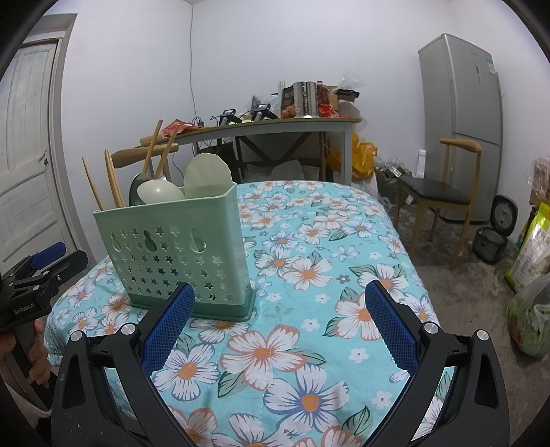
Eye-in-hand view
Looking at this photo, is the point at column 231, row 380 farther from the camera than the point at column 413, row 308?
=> no
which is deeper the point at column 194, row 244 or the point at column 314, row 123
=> point at column 314, row 123
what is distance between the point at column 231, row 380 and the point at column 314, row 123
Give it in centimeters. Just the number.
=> 81.9
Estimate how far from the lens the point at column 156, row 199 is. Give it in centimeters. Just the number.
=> 17.5
